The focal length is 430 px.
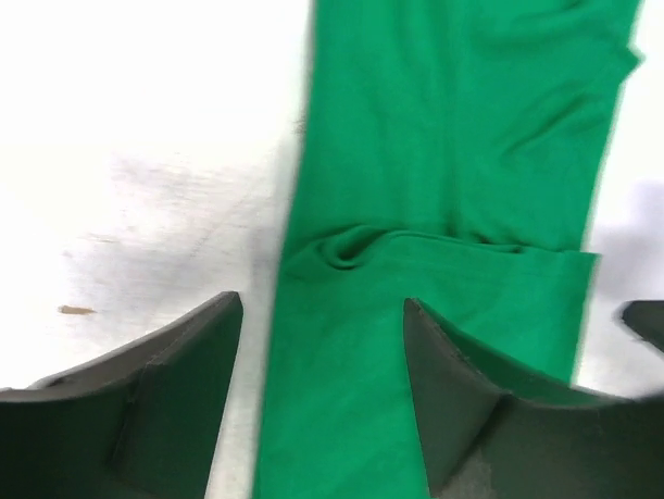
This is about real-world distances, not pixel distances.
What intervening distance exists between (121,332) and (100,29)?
0.122 m

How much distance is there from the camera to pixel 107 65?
0.545 feet

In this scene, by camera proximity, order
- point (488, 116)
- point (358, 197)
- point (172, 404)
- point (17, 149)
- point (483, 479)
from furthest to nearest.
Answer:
1. point (488, 116)
2. point (358, 197)
3. point (17, 149)
4. point (172, 404)
5. point (483, 479)

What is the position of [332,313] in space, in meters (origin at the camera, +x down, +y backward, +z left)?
(0.034, -0.229, 0.000)

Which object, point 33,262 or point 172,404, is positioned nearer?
point 172,404

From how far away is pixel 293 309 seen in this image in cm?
22.0

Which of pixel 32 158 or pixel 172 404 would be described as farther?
pixel 32 158

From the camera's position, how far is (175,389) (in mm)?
86

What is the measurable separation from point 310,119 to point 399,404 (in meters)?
0.172

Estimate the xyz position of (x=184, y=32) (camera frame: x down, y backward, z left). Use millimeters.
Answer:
(-89, -176, 61)

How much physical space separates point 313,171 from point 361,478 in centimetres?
18.3

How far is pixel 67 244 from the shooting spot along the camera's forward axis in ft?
0.559

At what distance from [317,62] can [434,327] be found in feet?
0.479

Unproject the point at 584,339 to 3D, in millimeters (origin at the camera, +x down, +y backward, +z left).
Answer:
(74, -344, -207)

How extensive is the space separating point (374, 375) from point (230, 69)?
176 mm

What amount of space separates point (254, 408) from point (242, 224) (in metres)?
0.097

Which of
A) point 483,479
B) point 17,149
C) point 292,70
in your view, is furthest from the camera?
point 292,70

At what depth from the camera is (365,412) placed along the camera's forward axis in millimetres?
246

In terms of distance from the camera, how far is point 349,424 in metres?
0.243

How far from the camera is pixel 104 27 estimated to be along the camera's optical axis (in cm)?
16.4

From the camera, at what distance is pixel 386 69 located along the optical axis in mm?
218

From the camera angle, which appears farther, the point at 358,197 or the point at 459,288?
the point at 459,288

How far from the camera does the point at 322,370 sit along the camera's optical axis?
0.763 ft
